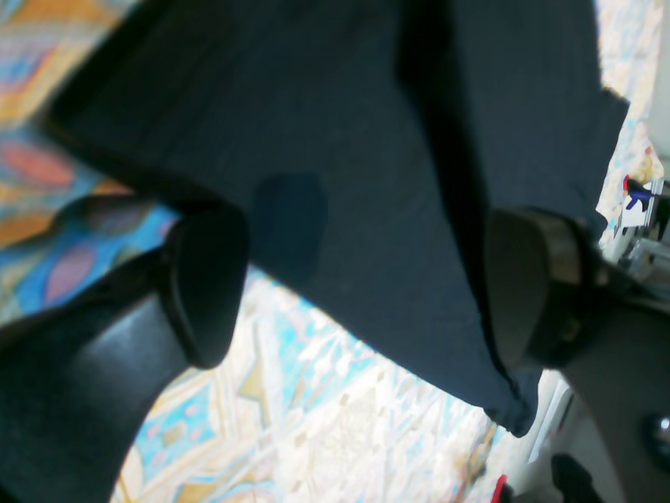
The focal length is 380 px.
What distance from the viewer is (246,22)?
0.127 m

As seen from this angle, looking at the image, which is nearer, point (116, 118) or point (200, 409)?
point (116, 118)

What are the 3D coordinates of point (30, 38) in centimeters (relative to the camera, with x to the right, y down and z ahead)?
(-6.9, -4.9, 9.5)

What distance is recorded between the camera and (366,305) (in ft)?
0.698

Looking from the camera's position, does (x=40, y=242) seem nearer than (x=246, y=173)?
Yes

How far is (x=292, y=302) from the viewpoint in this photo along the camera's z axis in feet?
0.573

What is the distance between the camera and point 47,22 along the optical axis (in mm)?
96

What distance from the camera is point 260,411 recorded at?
0.178m

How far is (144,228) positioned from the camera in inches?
4.82

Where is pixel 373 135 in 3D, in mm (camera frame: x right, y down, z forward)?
(19, -55, 181)

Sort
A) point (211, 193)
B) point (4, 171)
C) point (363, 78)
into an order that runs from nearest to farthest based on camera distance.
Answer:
1. point (4, 171)
2. point (211, 193)
3. point (363, 78)

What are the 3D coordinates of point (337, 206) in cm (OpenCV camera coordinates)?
(0.2, -2.1, 17.7)

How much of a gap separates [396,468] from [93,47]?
0.324m

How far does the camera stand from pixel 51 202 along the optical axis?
10.6cm

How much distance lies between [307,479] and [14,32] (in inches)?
9.02

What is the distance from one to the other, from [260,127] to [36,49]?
6.1cm

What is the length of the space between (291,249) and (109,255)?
0.219ft

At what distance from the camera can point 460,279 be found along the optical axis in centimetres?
28.1

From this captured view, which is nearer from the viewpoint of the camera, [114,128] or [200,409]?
[114,128]

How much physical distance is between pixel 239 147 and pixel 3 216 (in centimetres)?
6.5

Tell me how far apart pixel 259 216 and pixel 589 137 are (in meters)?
0.487

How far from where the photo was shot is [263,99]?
13.8 cm

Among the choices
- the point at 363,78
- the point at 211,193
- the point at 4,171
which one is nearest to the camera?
the point at 4,171
